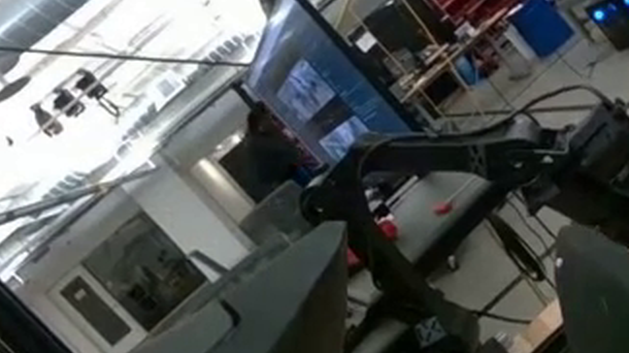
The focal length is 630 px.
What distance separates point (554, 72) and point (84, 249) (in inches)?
170.42

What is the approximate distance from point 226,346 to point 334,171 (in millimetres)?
702

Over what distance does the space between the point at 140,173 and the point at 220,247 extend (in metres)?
0.85

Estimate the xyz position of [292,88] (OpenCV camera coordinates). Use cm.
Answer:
(-4.6, -19.8, 142.1)

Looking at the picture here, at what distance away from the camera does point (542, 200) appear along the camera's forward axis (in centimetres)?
68.0

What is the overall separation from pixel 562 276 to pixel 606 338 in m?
0.02

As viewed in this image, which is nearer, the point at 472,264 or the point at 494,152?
the point at 494,152

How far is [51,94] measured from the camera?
15.773 ft

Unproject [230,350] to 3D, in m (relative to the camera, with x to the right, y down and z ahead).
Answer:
(-0.008, 0.018, 0.067)

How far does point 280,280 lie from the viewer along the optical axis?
85mm

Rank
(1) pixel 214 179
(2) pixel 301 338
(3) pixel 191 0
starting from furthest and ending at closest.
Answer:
(1) pixel 214 179, (3) pixel 191 0, (2) pixel 301 338

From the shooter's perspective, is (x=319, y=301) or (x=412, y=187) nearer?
(x=319, y=301)

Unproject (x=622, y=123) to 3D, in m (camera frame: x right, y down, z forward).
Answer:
(0.323, -0.055, 0.625)

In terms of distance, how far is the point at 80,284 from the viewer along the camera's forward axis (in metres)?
5.13

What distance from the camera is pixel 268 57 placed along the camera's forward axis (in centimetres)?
140.8

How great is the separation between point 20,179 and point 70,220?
1.537 ft

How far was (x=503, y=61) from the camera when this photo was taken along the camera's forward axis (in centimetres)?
567.0

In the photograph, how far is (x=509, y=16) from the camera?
5.43 metres

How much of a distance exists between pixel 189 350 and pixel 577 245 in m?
0.06

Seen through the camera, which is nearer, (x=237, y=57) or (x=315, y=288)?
(x=315, y=288)

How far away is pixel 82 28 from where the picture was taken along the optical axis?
4510 millimetres

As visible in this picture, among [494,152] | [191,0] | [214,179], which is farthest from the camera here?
[214,179]

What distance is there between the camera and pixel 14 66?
12.741ft
